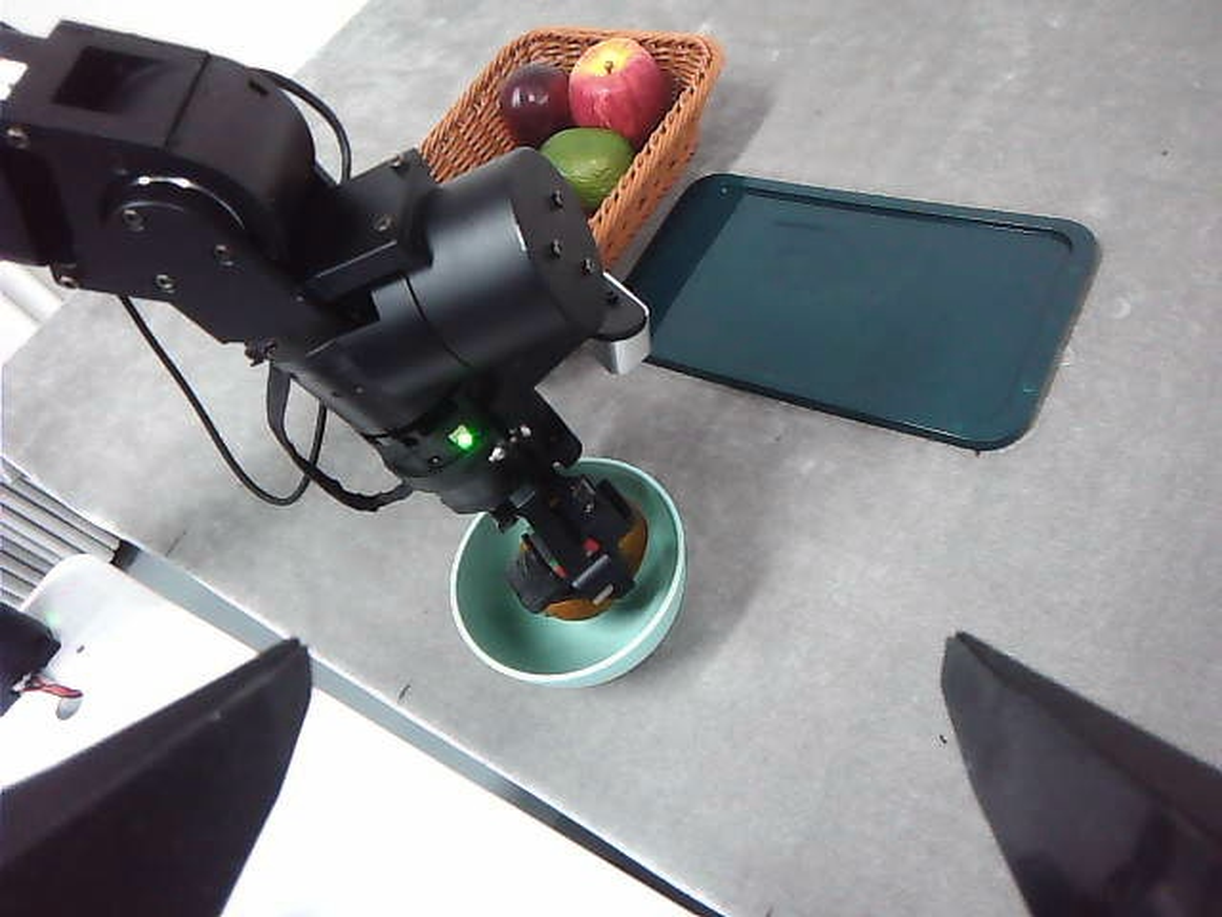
- the dark green tray maximum length: 27 centimeters
